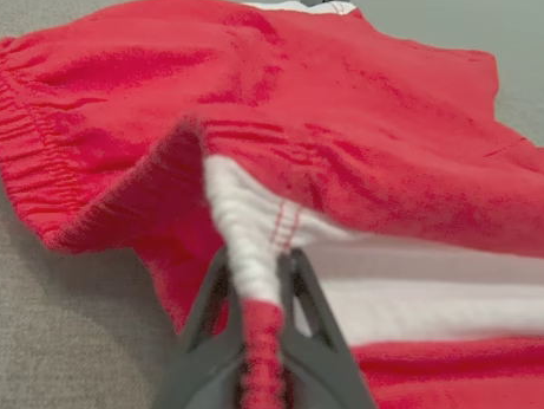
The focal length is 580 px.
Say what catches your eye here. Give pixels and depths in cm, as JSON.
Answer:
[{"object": "waistband", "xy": [20, 144], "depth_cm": 16.7}]

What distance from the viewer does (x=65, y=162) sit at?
16.3 cm

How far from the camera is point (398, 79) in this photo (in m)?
0.267

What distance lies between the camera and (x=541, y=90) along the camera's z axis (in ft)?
1.242

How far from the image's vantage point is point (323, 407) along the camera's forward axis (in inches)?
2.75

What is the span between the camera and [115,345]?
152mm

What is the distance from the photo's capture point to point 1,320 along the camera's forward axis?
0.489ft

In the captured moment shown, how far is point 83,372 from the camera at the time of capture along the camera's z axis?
0.476 ft

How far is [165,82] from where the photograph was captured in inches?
7.55
